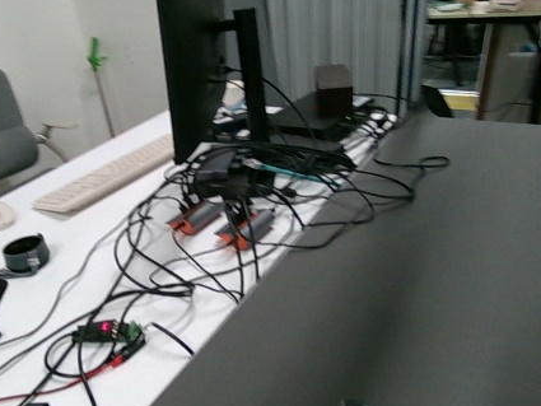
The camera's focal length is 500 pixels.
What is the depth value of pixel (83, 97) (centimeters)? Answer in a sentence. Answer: The distance between the lens and pixel (83, 97) is 252.6 cm.
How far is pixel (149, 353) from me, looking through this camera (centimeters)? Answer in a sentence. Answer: Looking through the camera, pixel (149, 353) is about 60.9 cm away.
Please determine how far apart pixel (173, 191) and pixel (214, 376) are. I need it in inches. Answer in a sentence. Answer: A string stretched from pixel (173, 191) to pixel (214, 376) would measure 20.8 in.
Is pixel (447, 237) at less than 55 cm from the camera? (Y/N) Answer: N
